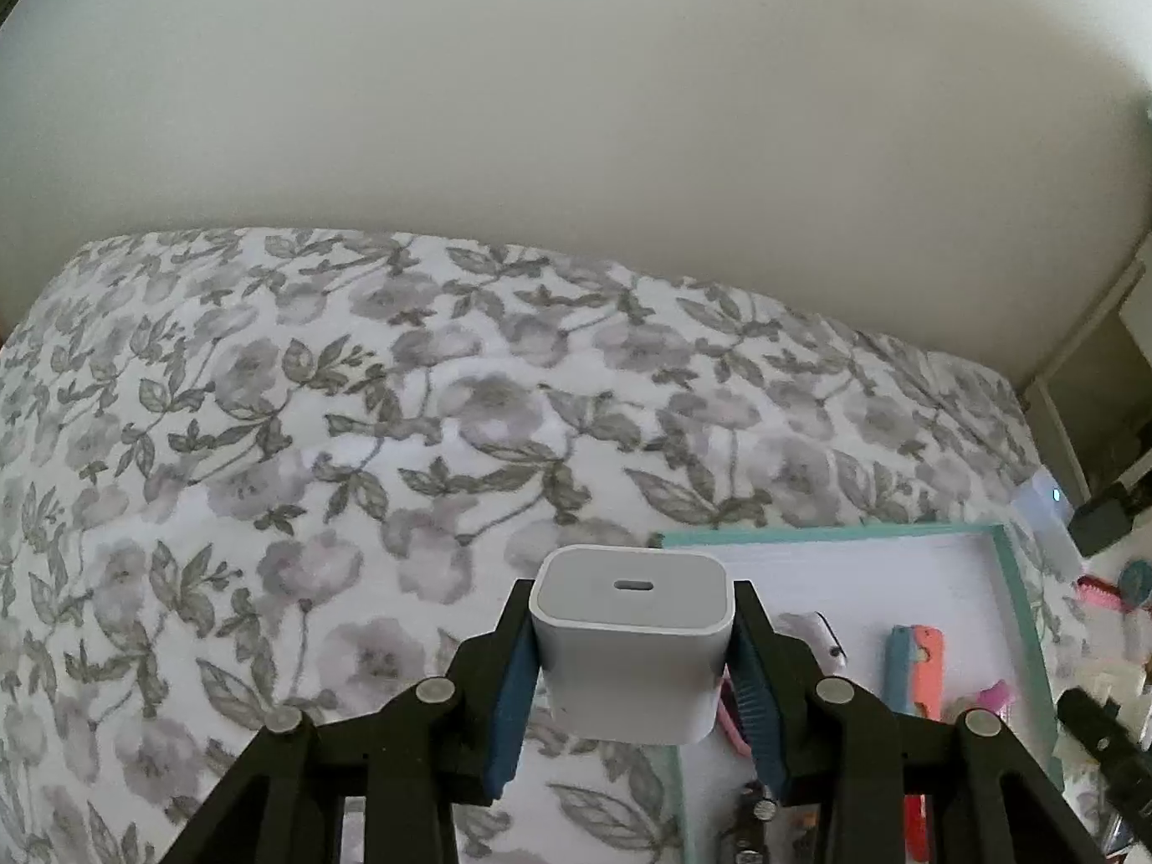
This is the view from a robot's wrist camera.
Tell me if the white charger block located at (632, 630) would slide into a 8.5 centimetres opening without touching the sides. Reply YES or NO. Answer: YES
What is the depth value of the white charger block located at (632, 630)? Round it. Answer: 10 centimetres
Straight-line distance, the floral blanket located at (261, 467) to the white charger block located at (632, 630)? Round it. Answer: 29 centimetres
Estimate the camera's range to the floral blanket. Round it. Answer: 27 centimetres
